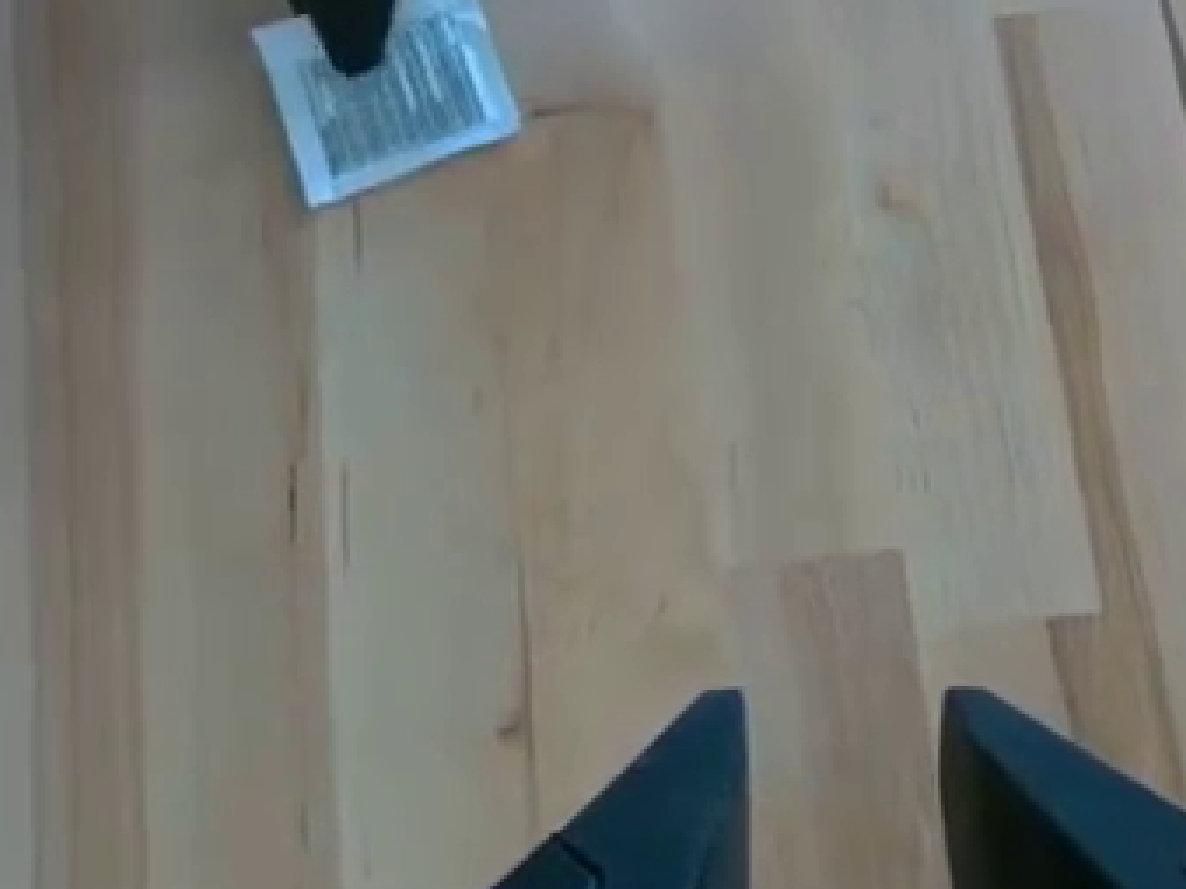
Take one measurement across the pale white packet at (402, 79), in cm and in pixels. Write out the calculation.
Actual size: about 5.7 cm
Edges: (283, 119), (496, 48)
Size in the image = sqrt((496 - 283)^2 + (119 - 48)^2) = 225 px
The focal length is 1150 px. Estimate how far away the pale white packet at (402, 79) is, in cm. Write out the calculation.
Depth = focal length * actual size / size in the image = 1150 * 5.7 / 225 = 29.1 cm
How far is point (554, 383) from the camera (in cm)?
27.4
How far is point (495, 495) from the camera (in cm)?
26.9
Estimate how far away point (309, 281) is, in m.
0.281
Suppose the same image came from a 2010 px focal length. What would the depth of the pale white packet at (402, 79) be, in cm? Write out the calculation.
Depth = focal length * actual size / size in the image = 2010 * 5.7 / 225 = 50.9 cm
